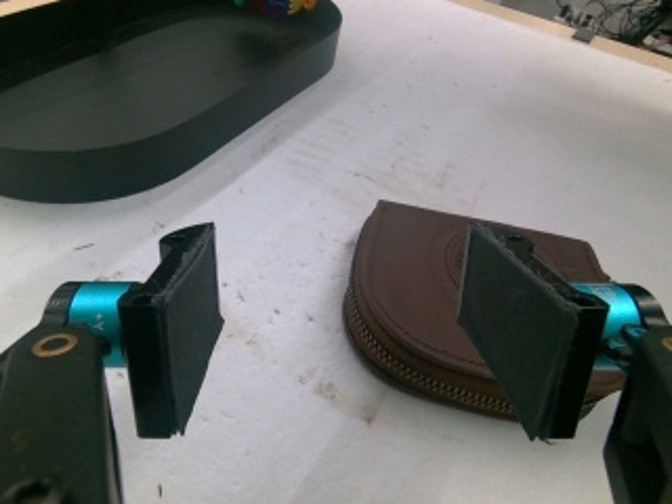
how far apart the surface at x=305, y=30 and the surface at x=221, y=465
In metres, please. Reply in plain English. Close to 0.346m.
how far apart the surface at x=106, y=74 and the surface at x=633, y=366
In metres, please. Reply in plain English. Close to 0.322m.
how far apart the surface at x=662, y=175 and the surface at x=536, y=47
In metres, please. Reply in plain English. Close to 0.197m.
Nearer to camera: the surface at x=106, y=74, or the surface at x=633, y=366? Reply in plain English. Closer: the surface at x=633, y=366
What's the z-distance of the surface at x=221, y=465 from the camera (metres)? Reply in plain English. The camera is 0.143m from the surface at x=221, y=465.
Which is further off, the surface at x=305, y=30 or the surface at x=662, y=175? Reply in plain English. The surface at x=305, y=30 is farther.
